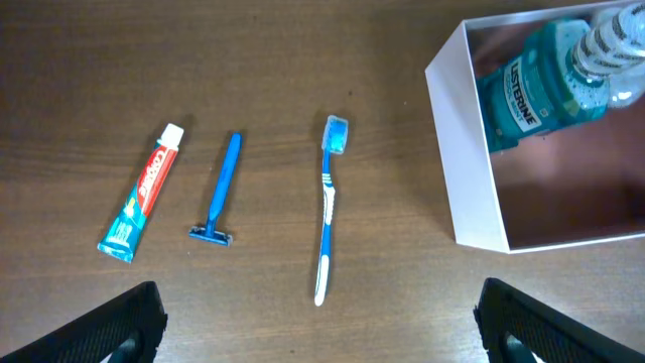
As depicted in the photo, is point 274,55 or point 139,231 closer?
point 139,231

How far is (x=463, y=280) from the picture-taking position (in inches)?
13.13

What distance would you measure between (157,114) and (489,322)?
35.8 cm

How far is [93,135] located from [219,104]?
137 millimetres

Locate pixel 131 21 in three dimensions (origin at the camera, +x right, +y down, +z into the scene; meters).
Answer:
(-0.212, -0.178, 0.358)

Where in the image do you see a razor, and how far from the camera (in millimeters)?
[221,192], 326 millimeters

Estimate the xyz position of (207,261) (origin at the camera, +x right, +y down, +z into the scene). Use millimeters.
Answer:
(-118, 80, 331)

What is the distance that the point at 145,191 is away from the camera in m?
0.32

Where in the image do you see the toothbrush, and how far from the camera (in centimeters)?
(328, 206), 33.1 centimeters

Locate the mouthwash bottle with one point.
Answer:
(533, 86)

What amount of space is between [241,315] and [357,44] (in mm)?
310

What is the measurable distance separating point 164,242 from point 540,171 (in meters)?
0.40

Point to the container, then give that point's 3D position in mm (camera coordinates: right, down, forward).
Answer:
(459,151), at (122, -28, 293)

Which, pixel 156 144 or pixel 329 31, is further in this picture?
pixel 329 31

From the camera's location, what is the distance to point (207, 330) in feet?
1.06

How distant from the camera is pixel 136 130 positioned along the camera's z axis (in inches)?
13.56

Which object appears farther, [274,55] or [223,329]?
[274,55]

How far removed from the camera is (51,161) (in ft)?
1.11

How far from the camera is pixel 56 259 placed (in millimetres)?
328

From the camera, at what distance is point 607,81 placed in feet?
0.70

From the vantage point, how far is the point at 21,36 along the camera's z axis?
0.35m

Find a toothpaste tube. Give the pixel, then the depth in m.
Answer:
(144,205), 0.323 m
